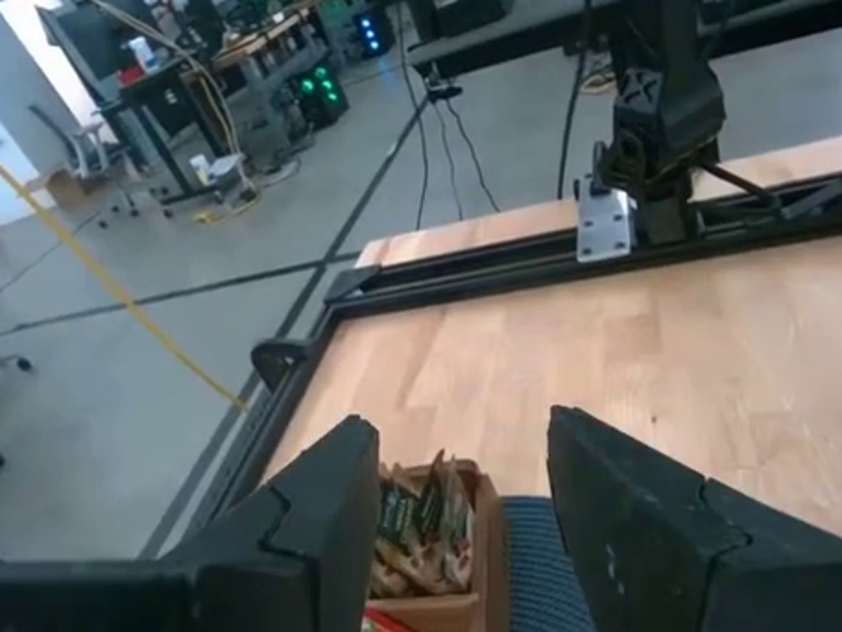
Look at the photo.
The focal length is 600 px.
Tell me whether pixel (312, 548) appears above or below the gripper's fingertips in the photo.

below

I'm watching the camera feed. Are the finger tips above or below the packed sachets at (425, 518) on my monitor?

above

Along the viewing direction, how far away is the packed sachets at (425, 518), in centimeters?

34.7 centimeters

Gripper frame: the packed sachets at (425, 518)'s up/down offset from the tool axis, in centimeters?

17.1 centimeters down

